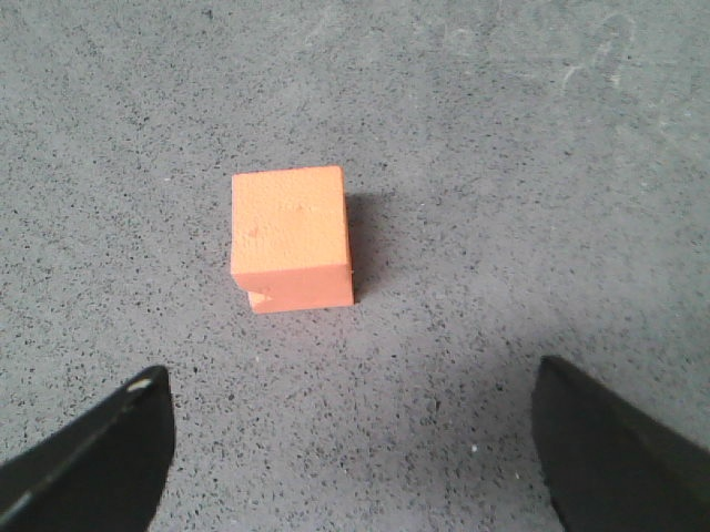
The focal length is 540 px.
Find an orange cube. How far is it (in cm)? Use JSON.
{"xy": [291, 235], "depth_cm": 27.7}
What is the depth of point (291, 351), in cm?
31.6
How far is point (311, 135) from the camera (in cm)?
38.2
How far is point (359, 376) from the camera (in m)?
0.308
